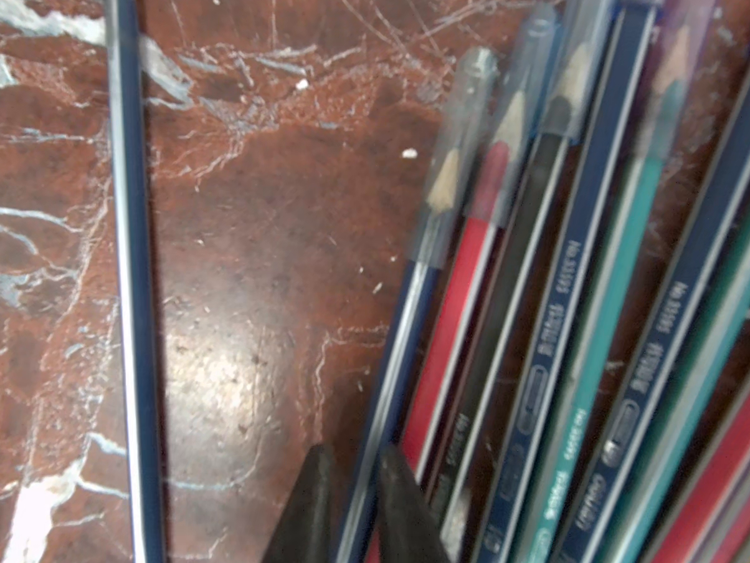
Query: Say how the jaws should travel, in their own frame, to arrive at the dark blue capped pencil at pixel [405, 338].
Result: Right by 1cm / up by 2cm / forward by 1cm.
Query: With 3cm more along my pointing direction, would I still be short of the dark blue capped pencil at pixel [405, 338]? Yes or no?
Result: No.
